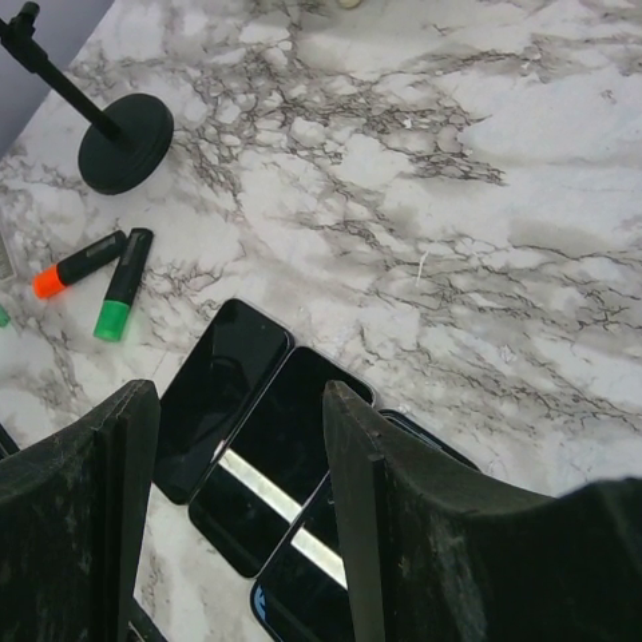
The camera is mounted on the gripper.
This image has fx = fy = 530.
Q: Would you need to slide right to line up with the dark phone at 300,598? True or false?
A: true
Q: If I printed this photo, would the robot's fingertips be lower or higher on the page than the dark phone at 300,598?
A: higher
